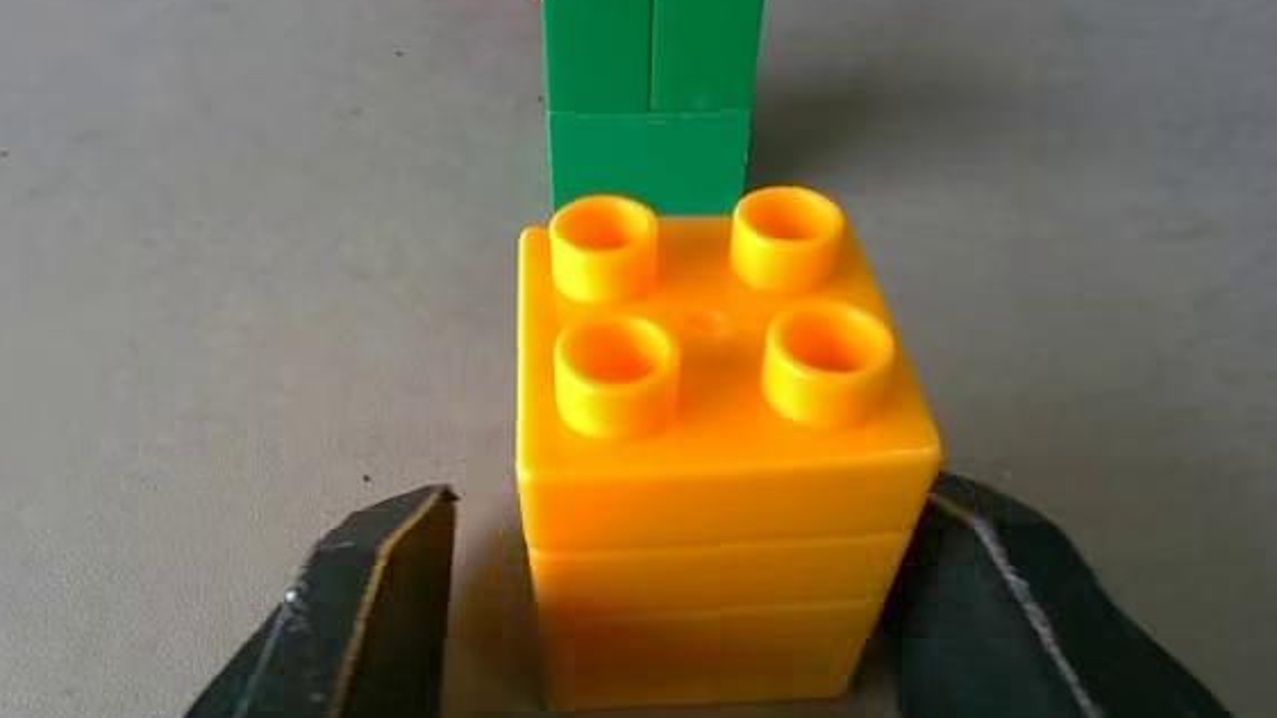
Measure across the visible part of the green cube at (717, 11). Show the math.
True size: about 1.4 cm
Edge pixels: (655, 10), (761, 13)
Size in the image = sqrt((761 - 655)^2 + (13 - 10)^2) = 106 px
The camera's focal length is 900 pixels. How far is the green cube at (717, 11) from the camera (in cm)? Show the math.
Distance = focal length * true size / size in the image = 900 * 1.4 / 106 = 11.9 cm
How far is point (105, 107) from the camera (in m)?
0.18
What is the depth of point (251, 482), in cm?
11.3
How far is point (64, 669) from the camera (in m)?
0.10
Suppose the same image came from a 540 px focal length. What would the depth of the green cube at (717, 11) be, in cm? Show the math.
Distance = focal length * true size / size in the image = 540 * 1.4 / 106 = 7.1 cm
